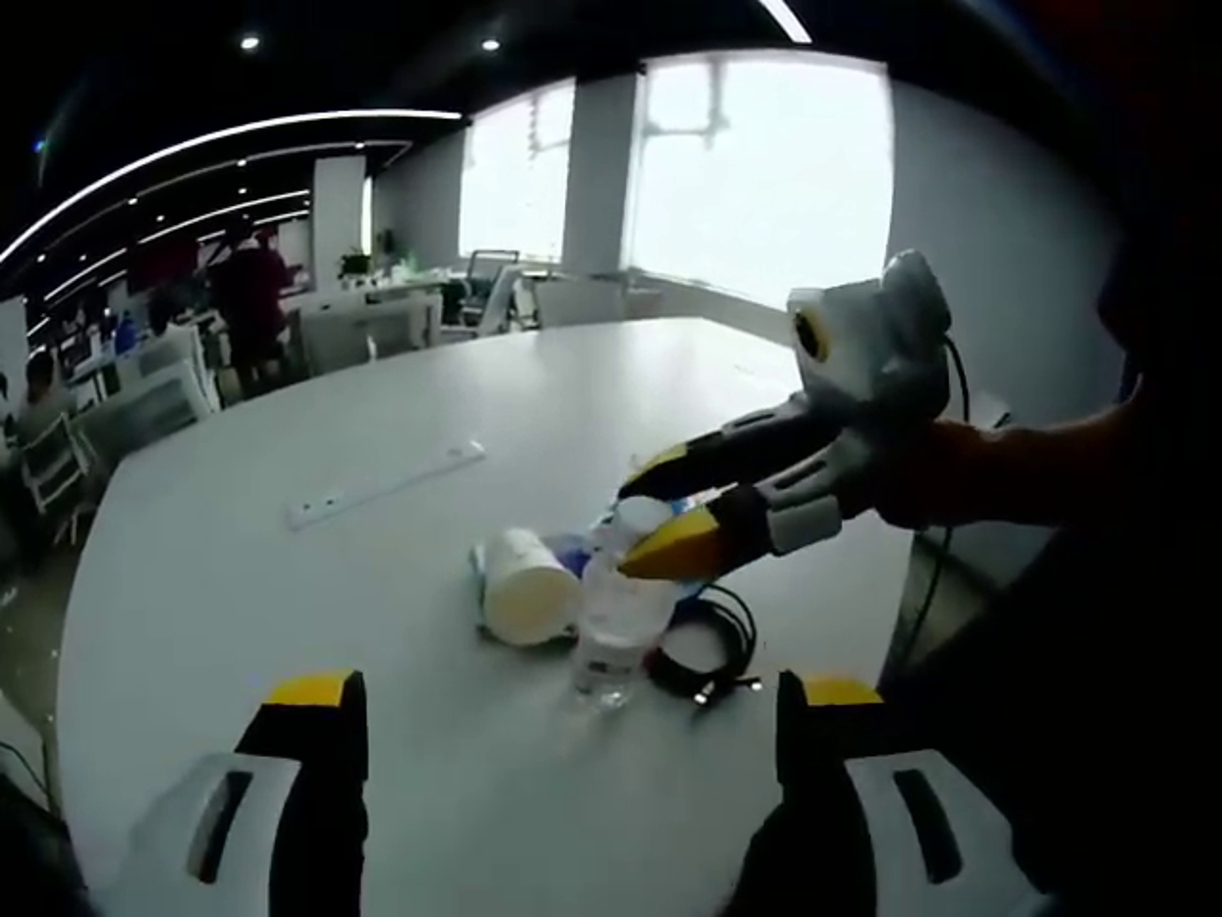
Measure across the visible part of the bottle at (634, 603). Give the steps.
Actual span ≈ 5.1 cm
Edge pixels: (583, 598), (672, 608)
Span in the image = √((672 − 583)² + (608 − 598)²) = 90 px
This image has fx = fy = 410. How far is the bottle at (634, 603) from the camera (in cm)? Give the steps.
Depth = focal length × actual span ÷ span in the image = 410 × 5.1 ÷ 90 = 23.2 cm
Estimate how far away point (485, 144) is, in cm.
311.3
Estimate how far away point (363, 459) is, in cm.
55.9
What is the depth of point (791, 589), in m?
0.407
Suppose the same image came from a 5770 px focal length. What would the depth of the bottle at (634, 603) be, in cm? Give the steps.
Depth = focal length × actual span ÷ span in the image = 5770 × 5.1 ÷ 90 = 327.0 cm
